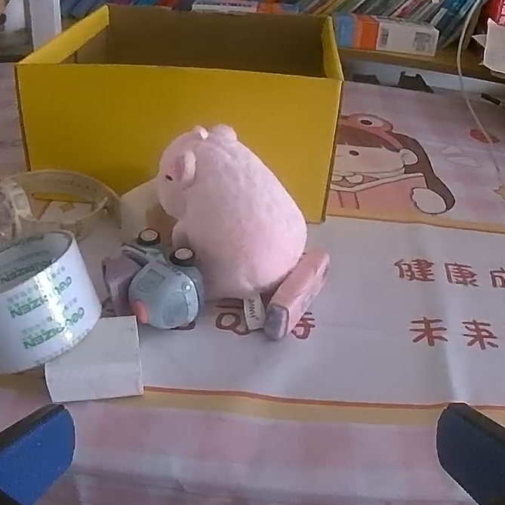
1. Working left-to-right across the frame, which of the tape roll seen at <23, 300> and the plush pig seen at <234, 217> gets handled last, the tape roll seen at <23, 300> or the plush pig seen at <234, 217>?
the plush pig
2. Counting pixel rows from the top of the image, which of the plush pig seen at <234, 217> or the tape roll seen at <23, 300> has the higher row index?
the tape roll
3. Someone facing the camera is told to glance toward the tape roll seen at <23, 300>. With 12 o'clock straight ahead, should they glance nearer 3 o'clock or 9 o'clock?
3 o'clock
4. Suppose you tipped the photo onto its side so its top edge faced right. Which of the plush pig seen at <234, 217> or the tape roll seen at <23, 300> would sit nearer the right edge?
the plush pig
